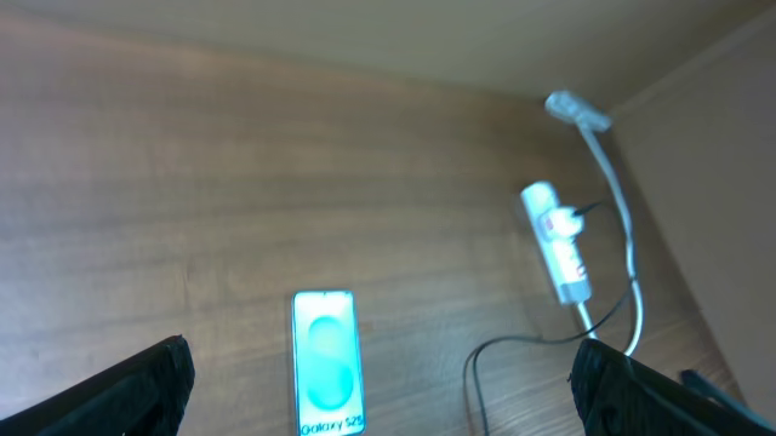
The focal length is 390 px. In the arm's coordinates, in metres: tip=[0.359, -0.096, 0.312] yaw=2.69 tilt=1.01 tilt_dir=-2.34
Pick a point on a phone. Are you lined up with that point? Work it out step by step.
Phone: pixel (327, 351)
Where the gripper would land if it went straight down: (223, 401)
Gap right in the picture ≈ 0.093 m
Gap up in the picture ≈ 0.051 m
Picture right, in the arm's axes = (cos(yaw), sin(yaw)) = (cos(2.69), sin(2.69)) = (-0.900, 0.436)
Picture up, in the arm's axes = (-sin(yaw), cos(yaw)) = (-0.436, -0.900)
Move = gap right · picture right + gap up · picture up = 0.093 · (-0.900, 0.436) + 0.051 · (-0.436, -0.900) = (-0.106, -0.005) m
Goal = tip + move = (0.359, -0.096) + (-0.106, -0.005) = (0.253, -0.101) m
Distance to move = √((-0.106)² + (-0.005)²) = 0.106 m
Lined up (within 0.02 m)? 0.106 ≥ 0.02, so no
